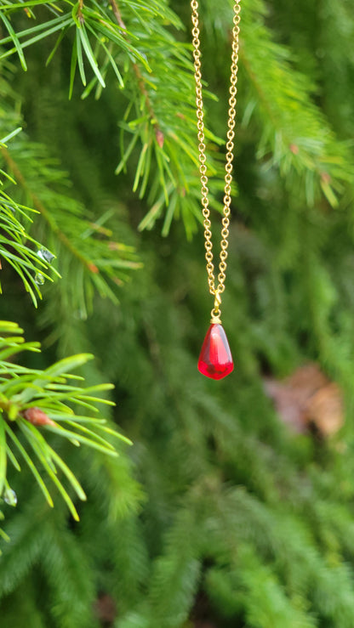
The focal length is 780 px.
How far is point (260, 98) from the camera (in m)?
0.217
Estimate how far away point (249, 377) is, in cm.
30.7
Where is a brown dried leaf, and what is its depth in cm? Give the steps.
Pixel: (308, 400)
Edges: (266, 379), (343, 421)
Apparent size = √((343 - 266)² + (421 - 379)²) = 88 px
Real size ≈ 4.3 cm
Depth = focal length × real size / apparent size = 780 × 4.3 / 88 = 38.1 cm
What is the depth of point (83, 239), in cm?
21.0
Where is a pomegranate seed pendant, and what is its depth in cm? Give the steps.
Pixel: (215, 352)
Edges: (214, 310), (215, 378)
Apparent size = √((215 - 214)² + (378 - 310)²) = 68 px
Real size ≈ 1.7 cm
Depth = focal length × real size / apparent size = 780 × 1.7 / 68 = 19.5 cm
